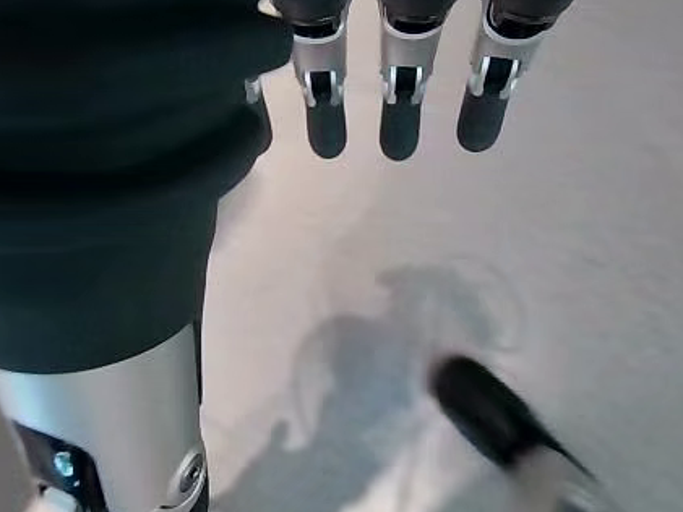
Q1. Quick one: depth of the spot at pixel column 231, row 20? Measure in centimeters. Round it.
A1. 7 cm.

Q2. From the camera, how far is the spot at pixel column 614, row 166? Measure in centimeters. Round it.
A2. 57 cm.

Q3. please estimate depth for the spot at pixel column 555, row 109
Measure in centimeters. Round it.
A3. 60 cm.

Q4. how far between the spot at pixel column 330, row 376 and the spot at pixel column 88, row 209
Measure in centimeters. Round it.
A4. 54 cm.

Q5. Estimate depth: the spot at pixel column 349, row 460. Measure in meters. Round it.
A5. 0.57 m.

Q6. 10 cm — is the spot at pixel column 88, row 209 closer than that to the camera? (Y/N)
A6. Y.

